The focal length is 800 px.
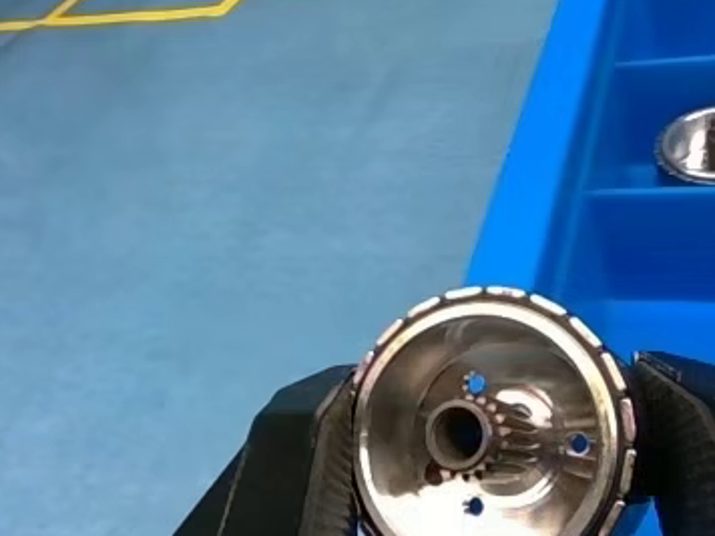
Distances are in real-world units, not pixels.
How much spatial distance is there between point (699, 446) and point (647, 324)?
11.2cm

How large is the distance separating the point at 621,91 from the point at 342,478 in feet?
0.48

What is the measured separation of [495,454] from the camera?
96 mm

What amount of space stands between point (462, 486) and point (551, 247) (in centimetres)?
6.4

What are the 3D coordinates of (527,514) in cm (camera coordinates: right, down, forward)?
(2.1, 3.0, 9.5)

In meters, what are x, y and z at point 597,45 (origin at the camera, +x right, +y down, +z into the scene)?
(0.058, -0.054, 0.188)

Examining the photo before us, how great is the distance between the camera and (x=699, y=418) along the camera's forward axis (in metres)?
0.08

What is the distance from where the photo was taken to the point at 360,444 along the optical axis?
100mm

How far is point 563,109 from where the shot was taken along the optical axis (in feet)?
0.56

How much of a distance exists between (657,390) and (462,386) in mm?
24

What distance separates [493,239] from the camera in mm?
148

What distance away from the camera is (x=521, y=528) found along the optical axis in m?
0.09

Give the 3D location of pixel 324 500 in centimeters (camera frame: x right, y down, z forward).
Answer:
(-0.3, 2.2, 7.7)

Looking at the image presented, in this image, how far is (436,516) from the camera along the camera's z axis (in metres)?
0.10

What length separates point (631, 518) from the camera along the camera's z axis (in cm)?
9.1

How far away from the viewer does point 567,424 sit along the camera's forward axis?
0.10 meters
